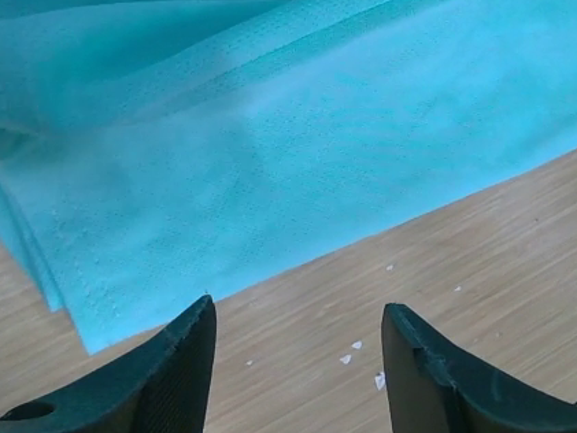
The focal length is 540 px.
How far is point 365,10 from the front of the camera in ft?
0.52

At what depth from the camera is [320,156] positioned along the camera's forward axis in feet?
0.63

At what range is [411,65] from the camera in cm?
18.5

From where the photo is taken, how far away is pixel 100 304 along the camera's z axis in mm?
179

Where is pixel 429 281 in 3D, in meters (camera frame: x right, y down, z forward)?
(0.075, 0.035, 0.281)

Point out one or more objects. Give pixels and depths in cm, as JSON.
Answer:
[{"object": "teal t-shirt", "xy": [287, 88], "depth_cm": 16.8}]

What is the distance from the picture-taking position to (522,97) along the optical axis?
215 mm

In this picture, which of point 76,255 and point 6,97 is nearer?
point 6,97

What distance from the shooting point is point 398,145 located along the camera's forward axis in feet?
0.67

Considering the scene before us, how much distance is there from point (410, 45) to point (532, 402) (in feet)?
0.44

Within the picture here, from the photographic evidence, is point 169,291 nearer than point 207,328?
No

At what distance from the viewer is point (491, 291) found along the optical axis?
1.027 feet

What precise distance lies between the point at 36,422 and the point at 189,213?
0.12m

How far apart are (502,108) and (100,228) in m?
0.16

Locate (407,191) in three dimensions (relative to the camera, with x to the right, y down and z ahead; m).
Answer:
(0.049, -0.010, 0.217)

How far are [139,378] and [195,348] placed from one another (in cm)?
2.9

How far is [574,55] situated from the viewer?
0.22 meters

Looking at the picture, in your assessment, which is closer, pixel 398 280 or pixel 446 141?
pixel 446 141
